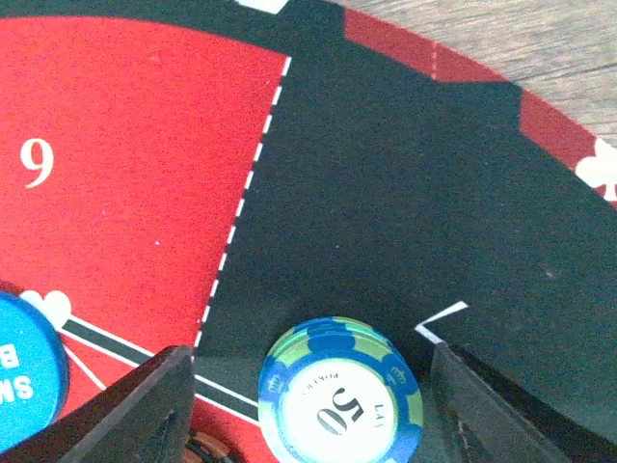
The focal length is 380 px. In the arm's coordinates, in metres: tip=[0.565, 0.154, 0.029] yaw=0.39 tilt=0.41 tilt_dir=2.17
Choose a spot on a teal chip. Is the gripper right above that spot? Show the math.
Teal chip: at (339, 395)
Spot straight below the gripper: (312, 367)
Error right in the image ~ 0.007 m
Error up in the image ~ -0.005 m
Image right, in the arm's axes = (cos(yaw), sin(yaw)) = (cos(0.39), sin(0.39)) = (0.925, 0.380)
Image up, in the arm's axes = (-sin(yaw), cos(yaw)) = (-0.380, 0.925)
Move = error right * image right + error up * image up = 0.007 * (0.925, 0.380) + (-0.005) * (-0.380, 0.925) = (0.008, -0.002) m
New position = tip + move = (0.565, 0.154) + (0.008, -0.002) = (0.573, 0.152) m
Length of the move = sqrt(0.008**2 + (-0.002)**2) = 0.008 m
Lined up (within 0.02 m)? 0.008 < 0.02, so yes
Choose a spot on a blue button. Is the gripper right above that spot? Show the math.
Blue button: at (24, 386)
Spot straight below the gripper: (312, 367)
Error right in the image ~ -0.082 m
Error up in the image ~ -0.010 m
Image right, in the arm's axes = (cos(yaw), sin(yaw)) = (cos(0.39), sin(0.39)) = (0.925, 0.380)
Image up, in the arm's axes = (-sin(yaw), cos(yaw)) = (-0.380, 0.925)
Move = error right * image right + error up * image up = -0.082 * (0.925, 0.380) + (-0.010) * (-0.380, 0.925) = (-0.072, -0.040) m
New position = tip + move = (0.565, 0.154) + (-0.072, -0.040) = (0.493, 0.114) m
Length of the move = sqrt((-0.072)**2 + (-0.040)**2) = 0.082 m
Lined up (within 0.02 m)? 0.082 >= 0.02, so no
